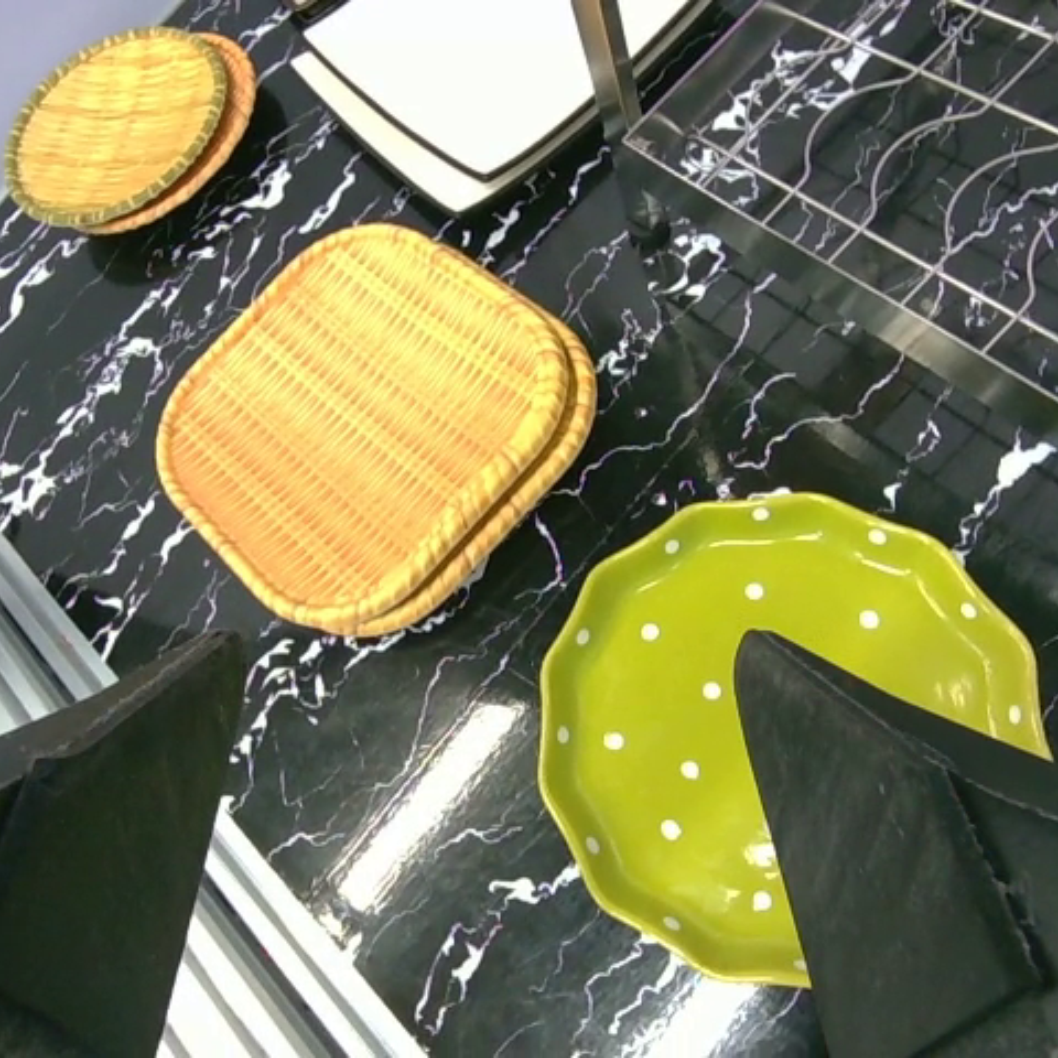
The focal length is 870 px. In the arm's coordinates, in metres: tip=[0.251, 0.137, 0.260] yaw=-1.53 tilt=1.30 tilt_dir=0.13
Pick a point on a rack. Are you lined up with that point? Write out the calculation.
Rack: pixel (966, 170)
Where the gripper would land if it went straight down: (675, 804)
Offset right in the image: about 0.172 m
Offset up in the image: about 0.293 m
Image right, in the arm's axes = (cos(yaw), sin(yaw)) = (cos(-1.53), sin(-1.53)) = (0.041, -0.999)
Image up, in the arm's axes = (-sin(yaw), cos(yaw)) = (0.999, 0.041)
Move = offset right * image right + offset up * image up = 0.172 * (0.041, -0.999) + 0.293 * (0.999, 0.041) = (0.300, -0.160) m
Goal = tip + move = (0.251, 0.137) + (0.300, -0.160) = (0.551, -0.023) m
Length of the move = sqrt(0.300^2 + (-0.160)^2) = 0.340 m
Lined up (within 0.02 m)? 0.340 >= 0.02, so no
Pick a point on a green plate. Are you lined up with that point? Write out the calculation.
Green plate: pixel (644, 761)
Where the gripper would land if it went straight down: (675, 804)
Offset right in the image: about -0.011 m
Offset up in the image: about 0.017 m
Image right, in the arm's axes = (cos(yaw), sin(yaw)) = (cos(-1.53), sin(-1.53)) = (0.041, -0.999)
Image up, in the arm's axes = (-sin(yaw), cos(yaw)) = (0.999, 0.041)
Move = offset right * image right + offset up * image up = -0.011 * (0.041, -0.999) + 0.017 * (0.999, 0.041) = (0.017, 0.012) m
Goal = tip + move = (0.251, 0.137) + (0.017, 0.012) = (0.268, 0.149) m
Length of the move = sqrt(0.017^2 + 0.012^2) = 0.021 m
Lined up (within 0.02 m)? 0.021 >= 0.02, so no
